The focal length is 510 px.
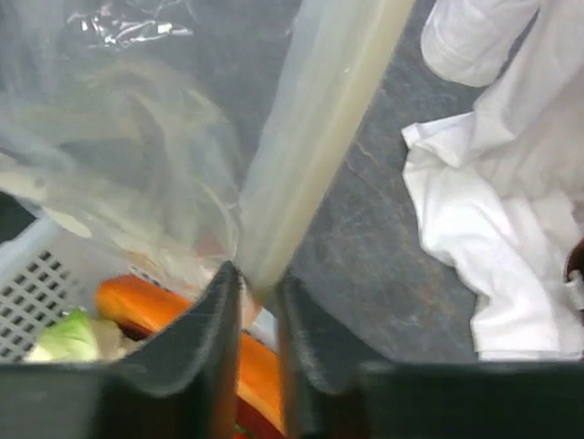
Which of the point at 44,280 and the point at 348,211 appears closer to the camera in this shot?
the point at 44,280

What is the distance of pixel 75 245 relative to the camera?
33.3cm

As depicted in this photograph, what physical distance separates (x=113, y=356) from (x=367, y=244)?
9.14 inches

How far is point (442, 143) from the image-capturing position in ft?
1.47

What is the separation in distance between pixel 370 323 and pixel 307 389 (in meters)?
0.37

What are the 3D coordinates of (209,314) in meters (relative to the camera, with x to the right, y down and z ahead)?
(-0.017, 0.019, 0.103)

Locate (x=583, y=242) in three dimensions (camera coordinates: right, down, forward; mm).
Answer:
(211, 17, 376)

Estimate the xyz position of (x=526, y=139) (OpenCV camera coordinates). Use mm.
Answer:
(213, -73, 469)

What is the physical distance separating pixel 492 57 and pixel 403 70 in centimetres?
20.7

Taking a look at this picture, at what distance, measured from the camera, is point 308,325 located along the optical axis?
0.10 meters

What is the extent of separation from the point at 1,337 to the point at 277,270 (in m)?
0.26

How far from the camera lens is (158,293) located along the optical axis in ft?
1.09

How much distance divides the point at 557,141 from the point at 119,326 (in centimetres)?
41.6

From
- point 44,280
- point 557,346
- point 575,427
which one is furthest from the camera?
point 557,346

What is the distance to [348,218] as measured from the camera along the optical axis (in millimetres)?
457

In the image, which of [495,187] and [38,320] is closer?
[38,320]

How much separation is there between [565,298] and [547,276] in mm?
22

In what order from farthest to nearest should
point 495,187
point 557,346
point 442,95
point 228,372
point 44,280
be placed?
point 442,95 > point 495,187 > point 557,346 > point 44,280 > point 228,372

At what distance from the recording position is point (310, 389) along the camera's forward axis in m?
0.07

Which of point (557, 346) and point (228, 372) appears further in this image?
point (557, 346)

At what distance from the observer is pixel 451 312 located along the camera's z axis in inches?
17.01

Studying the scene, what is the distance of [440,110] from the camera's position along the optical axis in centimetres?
51.6

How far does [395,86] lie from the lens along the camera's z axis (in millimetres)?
523
